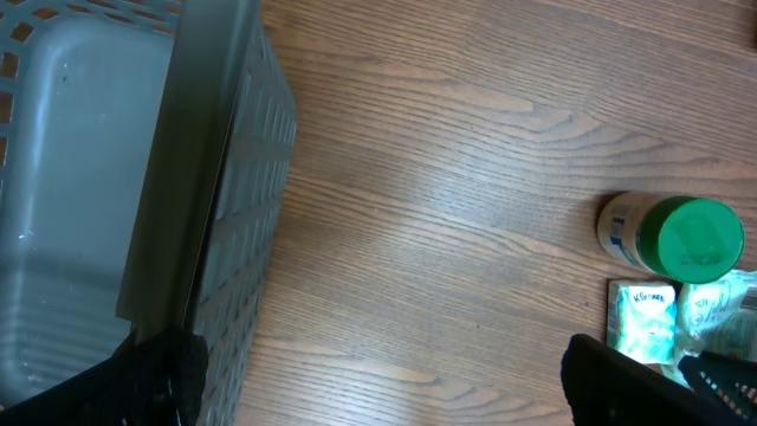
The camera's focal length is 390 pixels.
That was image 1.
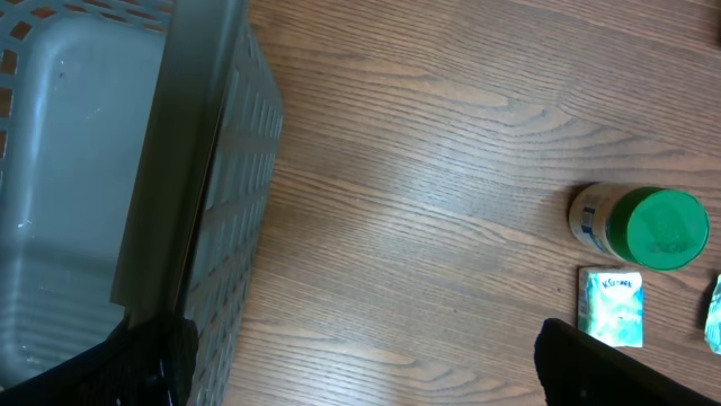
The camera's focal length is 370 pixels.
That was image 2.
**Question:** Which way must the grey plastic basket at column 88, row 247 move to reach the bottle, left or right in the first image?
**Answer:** Right

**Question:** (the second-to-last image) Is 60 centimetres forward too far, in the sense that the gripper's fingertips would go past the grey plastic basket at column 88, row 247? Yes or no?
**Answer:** Yes

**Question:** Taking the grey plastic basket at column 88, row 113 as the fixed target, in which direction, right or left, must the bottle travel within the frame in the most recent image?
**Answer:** Left

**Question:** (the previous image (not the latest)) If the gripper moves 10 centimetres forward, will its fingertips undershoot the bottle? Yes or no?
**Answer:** Yes

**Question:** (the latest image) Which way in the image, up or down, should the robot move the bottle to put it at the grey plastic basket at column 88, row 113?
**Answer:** Up

